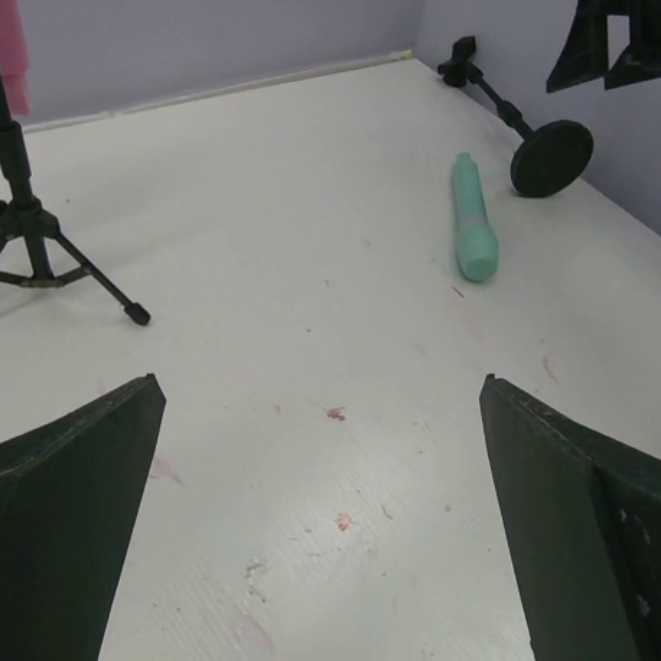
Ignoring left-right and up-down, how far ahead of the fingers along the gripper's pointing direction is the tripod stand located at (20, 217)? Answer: 249 mm from the fingertips.
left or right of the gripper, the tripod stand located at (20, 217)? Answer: The tripod stand located at (20, 217)? left.
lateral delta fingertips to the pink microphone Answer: 222 mm to the left.
